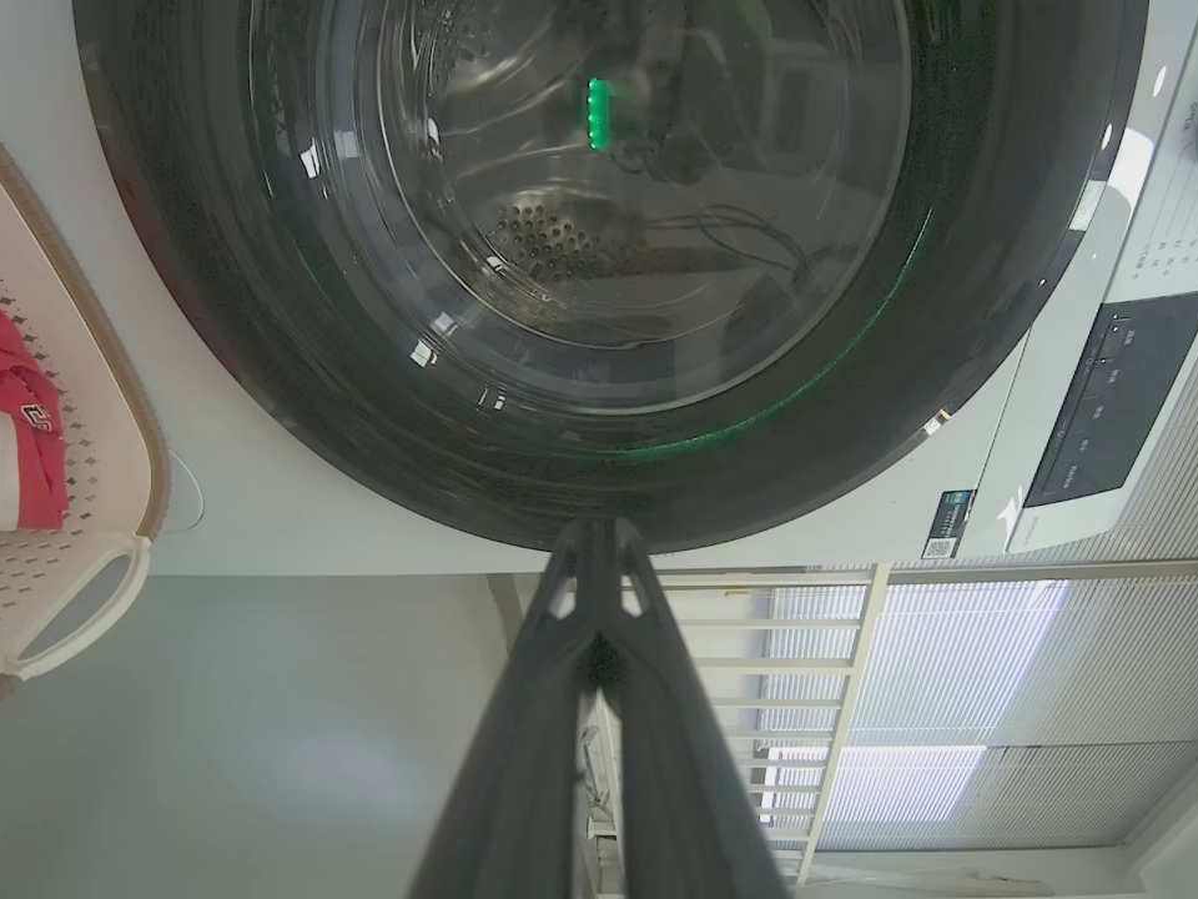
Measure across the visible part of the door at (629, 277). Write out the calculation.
Physical span ≈ 46.4 cm
Endpoints: (161, 277), (1043, 277)
Span in the image = 1043 - 161 = 882 px
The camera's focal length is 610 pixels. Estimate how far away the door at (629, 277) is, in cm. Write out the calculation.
Depth = focal length · physical span / span in the image = 610 · 46.4 / 882 = 32.1 cm
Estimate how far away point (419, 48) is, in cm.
32.7
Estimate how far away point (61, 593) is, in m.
0.393
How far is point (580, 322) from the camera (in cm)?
40.7
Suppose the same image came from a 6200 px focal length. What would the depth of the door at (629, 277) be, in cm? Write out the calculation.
Depth = focal length · physical span / span in the image = 6200 · 46.4 / 882 = 326.2 cm
